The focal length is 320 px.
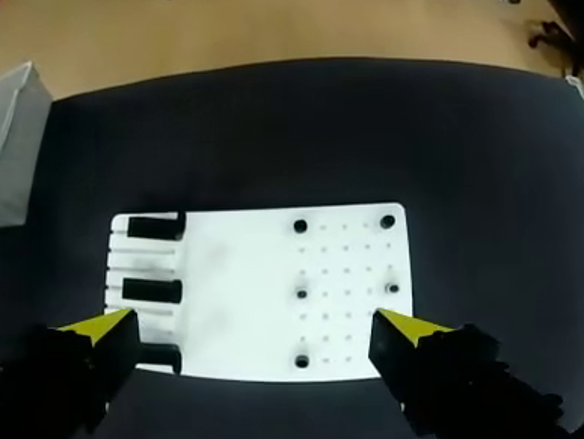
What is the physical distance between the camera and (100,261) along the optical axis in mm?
298

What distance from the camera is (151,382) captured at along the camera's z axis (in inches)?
10.36

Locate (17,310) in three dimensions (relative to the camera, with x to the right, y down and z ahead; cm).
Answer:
(-34.8, 12.4, 28.6)

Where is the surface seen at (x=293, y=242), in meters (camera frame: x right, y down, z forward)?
(0.001, 0.021, 0.290)

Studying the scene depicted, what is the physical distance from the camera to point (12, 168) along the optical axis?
0.958 ft

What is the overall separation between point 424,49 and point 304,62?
4.004ft

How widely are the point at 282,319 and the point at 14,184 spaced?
0.37m

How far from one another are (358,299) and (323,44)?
1.31 meters

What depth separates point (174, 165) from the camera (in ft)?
1.06

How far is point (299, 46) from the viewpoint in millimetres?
1271

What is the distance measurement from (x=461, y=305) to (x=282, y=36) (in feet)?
4.56

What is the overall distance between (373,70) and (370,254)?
0.708 ft

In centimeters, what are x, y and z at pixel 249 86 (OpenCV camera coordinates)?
(-4.7, -15.3, 34.4)

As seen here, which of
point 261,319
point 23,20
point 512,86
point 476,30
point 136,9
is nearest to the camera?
point 261,319

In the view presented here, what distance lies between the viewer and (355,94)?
1.090ft

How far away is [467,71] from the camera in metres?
0.34

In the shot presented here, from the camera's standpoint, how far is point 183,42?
133.2cm

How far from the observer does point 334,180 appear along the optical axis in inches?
12.10

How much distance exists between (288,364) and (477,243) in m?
0.21

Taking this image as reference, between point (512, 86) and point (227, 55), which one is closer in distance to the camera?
point (512, 86)

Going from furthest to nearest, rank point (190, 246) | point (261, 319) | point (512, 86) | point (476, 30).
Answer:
point (476, 30)
point (512, 86)
point (190, 246)
point (261, 319)

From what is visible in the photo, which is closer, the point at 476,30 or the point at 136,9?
the point at 476,30

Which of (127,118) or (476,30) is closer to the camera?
(127,118)
